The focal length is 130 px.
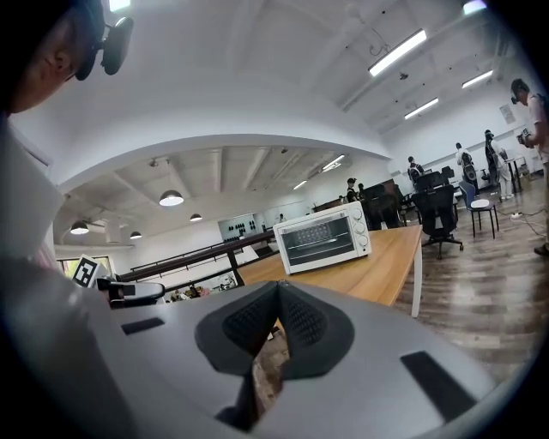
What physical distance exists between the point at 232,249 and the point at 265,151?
3673 mm

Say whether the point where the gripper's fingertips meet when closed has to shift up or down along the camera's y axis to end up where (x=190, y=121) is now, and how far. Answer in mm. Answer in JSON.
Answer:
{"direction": "up", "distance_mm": 1145}

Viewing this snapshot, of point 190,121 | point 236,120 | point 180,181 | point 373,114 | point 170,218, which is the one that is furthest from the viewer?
point 170,218

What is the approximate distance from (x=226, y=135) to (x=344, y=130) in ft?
8.312

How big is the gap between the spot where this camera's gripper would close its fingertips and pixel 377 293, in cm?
38.6

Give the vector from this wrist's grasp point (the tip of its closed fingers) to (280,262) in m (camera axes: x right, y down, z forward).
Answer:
(0.022, 0.269, 0.786)

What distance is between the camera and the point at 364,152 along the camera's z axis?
2.708 m

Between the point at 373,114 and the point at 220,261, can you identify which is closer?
the point at 373,114

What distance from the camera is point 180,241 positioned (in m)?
5.165

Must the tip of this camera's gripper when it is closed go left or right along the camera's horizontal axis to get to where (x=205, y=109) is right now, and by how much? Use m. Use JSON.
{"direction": "left", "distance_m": 0.881}

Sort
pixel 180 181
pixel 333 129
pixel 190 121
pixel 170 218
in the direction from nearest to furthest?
pixel 190 121 < pixel 333 129 < pixel 180 181 < pixel 170 218

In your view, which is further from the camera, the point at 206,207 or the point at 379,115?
the point at 206,207

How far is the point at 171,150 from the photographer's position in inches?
43.37

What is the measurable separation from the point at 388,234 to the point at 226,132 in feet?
5.865

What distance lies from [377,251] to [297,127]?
76.67 inches

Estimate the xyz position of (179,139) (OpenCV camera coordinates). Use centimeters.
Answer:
(-101.6, -81.3, 102.6)

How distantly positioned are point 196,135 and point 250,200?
545.9 centimetres

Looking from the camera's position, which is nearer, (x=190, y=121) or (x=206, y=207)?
(x=190, y=121)

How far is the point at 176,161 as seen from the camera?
3071mm

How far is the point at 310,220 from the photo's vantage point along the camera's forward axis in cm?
56.8

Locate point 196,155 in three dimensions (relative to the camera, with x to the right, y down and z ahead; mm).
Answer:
(-2434, -1850, 3255)

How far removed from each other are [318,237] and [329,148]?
233.1 centimetres

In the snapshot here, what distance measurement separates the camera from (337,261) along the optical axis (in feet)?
1.788

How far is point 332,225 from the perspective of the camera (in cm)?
55.3

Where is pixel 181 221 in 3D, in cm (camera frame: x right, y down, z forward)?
(-445.1, 17.9, 516.4)

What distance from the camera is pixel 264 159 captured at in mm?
4434

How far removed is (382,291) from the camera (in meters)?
0.289
